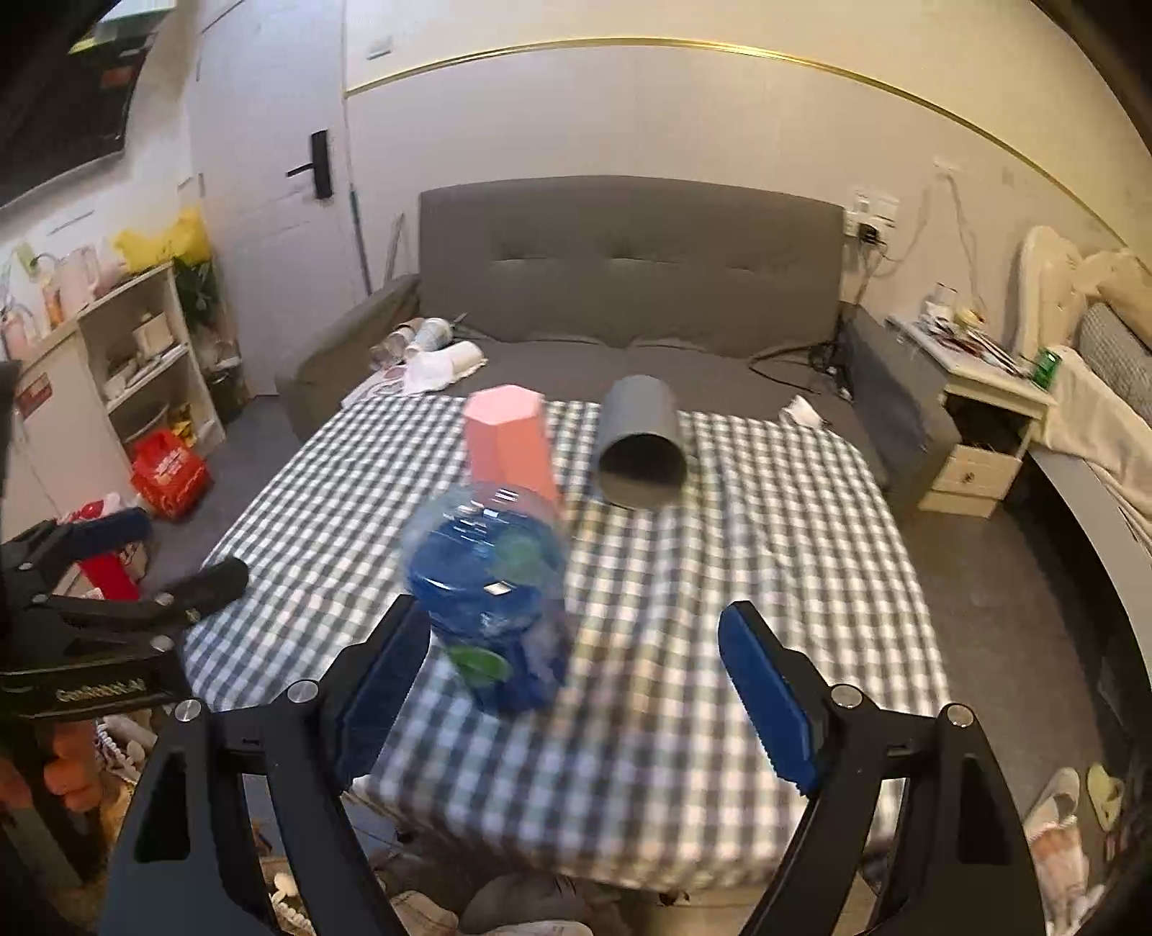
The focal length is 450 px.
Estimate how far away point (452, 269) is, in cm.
109.6
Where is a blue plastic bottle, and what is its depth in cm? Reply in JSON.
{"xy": [489, 582], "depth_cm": 15.6}
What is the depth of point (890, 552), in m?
0.284
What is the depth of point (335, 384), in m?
0.903
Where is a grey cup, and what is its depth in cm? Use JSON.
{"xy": [641, 451], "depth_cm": 37.3}
